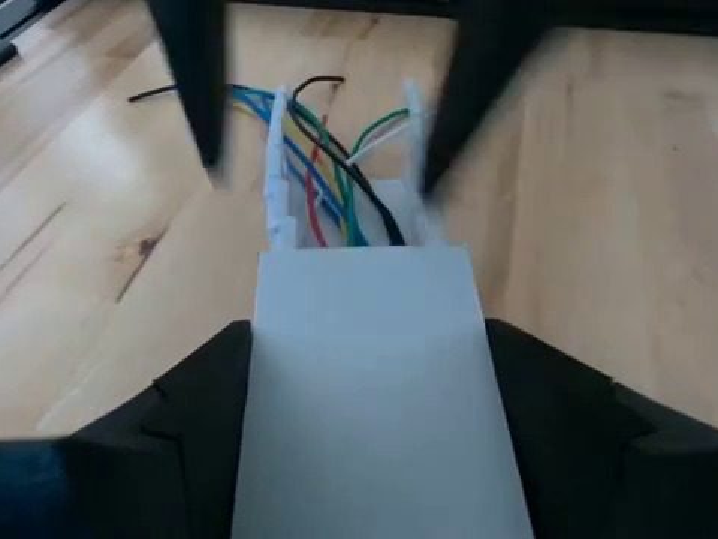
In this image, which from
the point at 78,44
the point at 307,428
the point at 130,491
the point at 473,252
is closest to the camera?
the point at 130,491

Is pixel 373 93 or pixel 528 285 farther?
pixel 373 93

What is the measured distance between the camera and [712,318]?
6.62 inches

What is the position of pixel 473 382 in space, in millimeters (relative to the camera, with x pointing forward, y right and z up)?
(97, 22, -22)

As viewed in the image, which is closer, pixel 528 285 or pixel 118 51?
pixel 528 285

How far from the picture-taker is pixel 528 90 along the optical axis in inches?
10.25

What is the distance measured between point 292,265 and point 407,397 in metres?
0.041

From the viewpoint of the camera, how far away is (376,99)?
256 millimetres

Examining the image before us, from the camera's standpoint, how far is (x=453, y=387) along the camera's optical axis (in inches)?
3.78

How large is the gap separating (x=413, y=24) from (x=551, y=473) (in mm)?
301

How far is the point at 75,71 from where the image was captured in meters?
0.283

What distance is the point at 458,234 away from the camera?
0.193 m

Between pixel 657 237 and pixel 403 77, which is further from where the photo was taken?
pixel 403 77

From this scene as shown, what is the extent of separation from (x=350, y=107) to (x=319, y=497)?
0.208 metres

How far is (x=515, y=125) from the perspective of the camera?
9.47 inches

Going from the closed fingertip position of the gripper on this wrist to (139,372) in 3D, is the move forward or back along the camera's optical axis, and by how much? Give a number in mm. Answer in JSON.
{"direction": "forward", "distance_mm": 42}

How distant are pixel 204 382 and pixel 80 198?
174 millimetres

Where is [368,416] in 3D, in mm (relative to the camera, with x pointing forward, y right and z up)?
(92, 2, -28)

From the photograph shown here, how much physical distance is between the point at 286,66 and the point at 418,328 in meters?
0.225

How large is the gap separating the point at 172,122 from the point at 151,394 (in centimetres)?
21.2

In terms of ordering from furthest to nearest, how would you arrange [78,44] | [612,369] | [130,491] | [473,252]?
[78,44] → [473,252] → [612,369] → [130,491]

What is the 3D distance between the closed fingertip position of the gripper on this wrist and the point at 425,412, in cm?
2.2

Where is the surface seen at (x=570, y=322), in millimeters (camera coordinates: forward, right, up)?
(166, 70, -18)

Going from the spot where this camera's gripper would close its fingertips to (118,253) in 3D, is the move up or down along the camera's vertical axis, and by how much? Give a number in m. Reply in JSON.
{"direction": "up", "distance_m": 0.025}

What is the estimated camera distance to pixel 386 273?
4.50 inches

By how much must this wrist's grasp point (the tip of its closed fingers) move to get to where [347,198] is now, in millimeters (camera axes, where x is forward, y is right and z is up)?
(83, -7, 47)

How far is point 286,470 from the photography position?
0.085 metres
